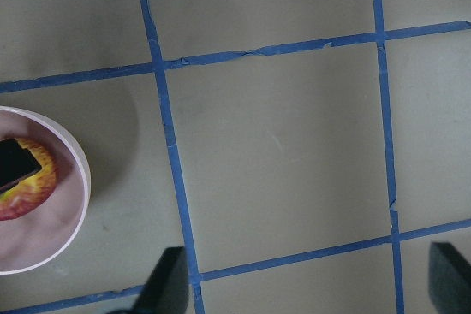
The left-right offset of the apple with respect to the end effector is 23 cm left.
The left-right offset of the bowl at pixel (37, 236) with respect to the end effector is 25 cm left.
